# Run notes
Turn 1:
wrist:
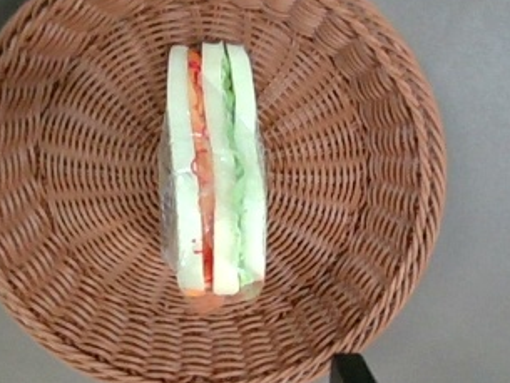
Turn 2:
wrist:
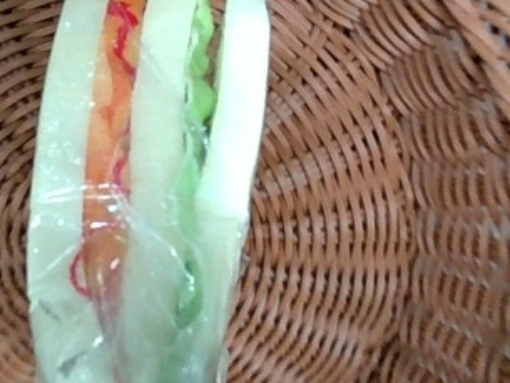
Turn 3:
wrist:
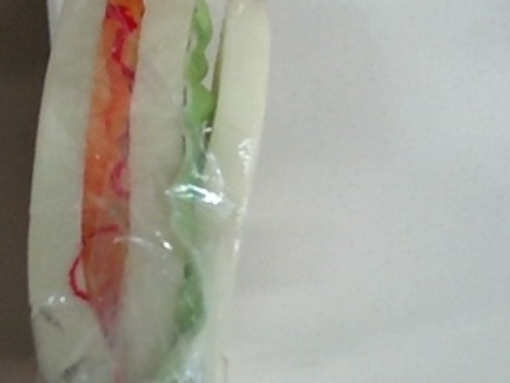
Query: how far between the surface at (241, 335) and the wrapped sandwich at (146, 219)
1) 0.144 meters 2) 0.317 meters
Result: 1
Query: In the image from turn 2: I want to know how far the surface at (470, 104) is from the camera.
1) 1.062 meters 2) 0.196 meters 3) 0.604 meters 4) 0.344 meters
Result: 2
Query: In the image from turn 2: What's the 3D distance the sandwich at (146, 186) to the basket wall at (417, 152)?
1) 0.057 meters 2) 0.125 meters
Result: 2
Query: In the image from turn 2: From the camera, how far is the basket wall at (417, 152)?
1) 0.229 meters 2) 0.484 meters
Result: 1
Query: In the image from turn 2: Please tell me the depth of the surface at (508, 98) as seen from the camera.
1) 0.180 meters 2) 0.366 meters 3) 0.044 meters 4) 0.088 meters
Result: 1
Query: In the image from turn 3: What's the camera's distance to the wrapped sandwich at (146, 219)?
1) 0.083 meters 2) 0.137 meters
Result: 2
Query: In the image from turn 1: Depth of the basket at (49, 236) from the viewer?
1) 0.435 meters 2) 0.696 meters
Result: 1
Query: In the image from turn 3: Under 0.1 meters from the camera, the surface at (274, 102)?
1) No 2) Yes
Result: 1
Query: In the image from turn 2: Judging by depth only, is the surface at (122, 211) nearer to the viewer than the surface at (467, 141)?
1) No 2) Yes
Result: 2
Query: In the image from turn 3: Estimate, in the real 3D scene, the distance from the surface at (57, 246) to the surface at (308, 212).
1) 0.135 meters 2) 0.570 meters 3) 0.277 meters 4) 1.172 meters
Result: 1
